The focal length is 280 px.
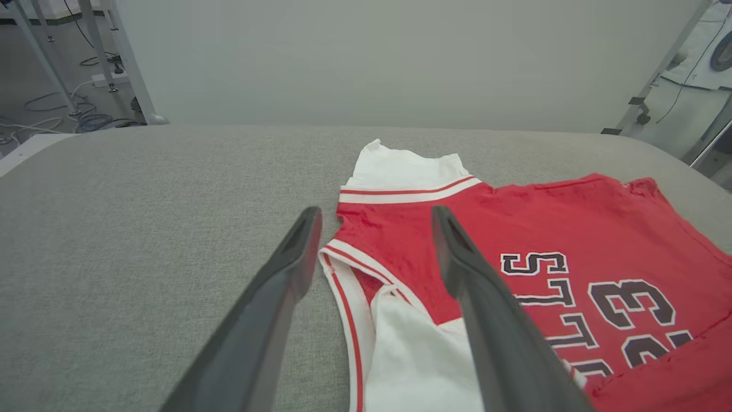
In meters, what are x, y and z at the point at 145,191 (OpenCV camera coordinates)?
(-0.226, -0.004, 0.280)

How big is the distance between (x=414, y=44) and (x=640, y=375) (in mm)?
604

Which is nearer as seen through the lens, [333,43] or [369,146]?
[369,146]

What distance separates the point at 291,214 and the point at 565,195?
0.32 meters

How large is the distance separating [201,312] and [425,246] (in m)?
0.18

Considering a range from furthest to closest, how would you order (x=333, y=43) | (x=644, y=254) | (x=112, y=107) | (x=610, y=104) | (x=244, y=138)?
(x=112, y=107) > (x=610, y=104) > (x=333, y=43) > (x=244, y=138) > (x=644, y=254)

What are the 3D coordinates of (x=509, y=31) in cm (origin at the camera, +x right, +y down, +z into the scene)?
(30.0, -34.7, 57.7)

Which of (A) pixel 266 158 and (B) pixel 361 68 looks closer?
(A) pixel 266 158

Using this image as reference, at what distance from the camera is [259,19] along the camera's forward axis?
53.0 centimetres

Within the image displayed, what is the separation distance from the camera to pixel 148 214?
258 mm

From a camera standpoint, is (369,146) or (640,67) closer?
(369,146)

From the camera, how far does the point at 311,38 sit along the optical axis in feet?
1.84

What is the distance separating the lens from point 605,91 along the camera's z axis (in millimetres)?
683

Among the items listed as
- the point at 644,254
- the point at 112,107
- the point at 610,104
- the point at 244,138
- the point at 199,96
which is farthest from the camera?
the point at 112,107

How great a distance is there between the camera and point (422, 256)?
0.806 feet

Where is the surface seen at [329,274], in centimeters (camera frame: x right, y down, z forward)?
(-3.0, 6.3, 22.5)

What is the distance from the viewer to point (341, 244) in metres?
0.23

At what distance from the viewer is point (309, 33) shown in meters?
0.55

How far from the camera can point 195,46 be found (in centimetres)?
55.3

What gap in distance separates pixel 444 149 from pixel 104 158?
43.5 centimetres

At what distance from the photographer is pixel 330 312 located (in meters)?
0.21

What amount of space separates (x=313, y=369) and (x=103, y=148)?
1.248 feet

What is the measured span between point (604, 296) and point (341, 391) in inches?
9.33
